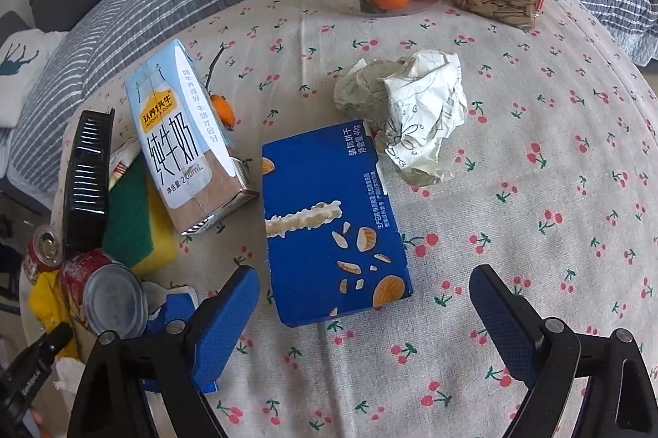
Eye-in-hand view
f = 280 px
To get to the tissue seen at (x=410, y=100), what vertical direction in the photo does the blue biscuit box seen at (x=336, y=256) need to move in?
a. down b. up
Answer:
b
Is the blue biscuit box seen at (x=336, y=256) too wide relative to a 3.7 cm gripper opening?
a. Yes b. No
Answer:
a
